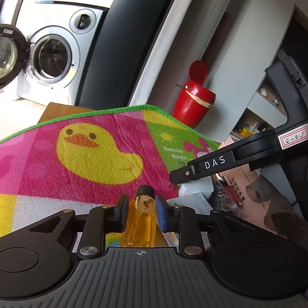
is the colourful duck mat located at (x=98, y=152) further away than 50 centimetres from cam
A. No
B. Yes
A.
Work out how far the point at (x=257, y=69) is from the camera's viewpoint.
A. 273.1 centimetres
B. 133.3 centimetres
B.
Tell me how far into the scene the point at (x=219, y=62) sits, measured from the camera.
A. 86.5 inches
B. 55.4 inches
B.
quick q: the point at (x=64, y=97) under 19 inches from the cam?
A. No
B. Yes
A.
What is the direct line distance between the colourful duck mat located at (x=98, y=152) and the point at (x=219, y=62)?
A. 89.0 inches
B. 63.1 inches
B.
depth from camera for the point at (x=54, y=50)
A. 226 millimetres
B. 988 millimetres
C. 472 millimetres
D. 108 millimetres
B.
